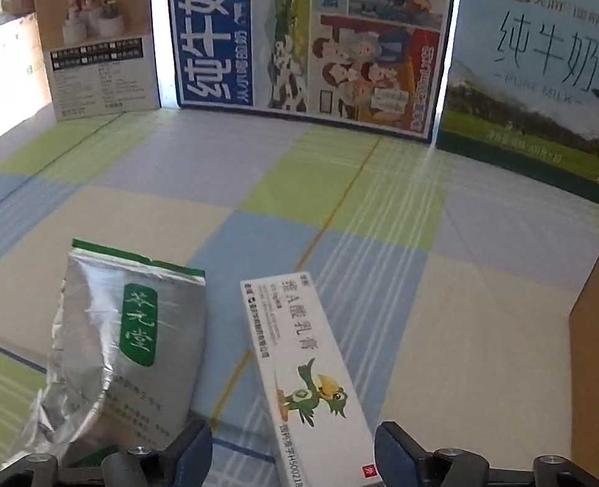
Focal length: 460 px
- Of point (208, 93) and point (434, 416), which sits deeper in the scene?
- Point (208, 93)
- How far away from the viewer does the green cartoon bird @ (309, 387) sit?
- 0.194 meters
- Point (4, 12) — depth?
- 1.025 meters
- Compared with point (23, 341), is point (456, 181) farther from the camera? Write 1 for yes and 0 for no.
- 1
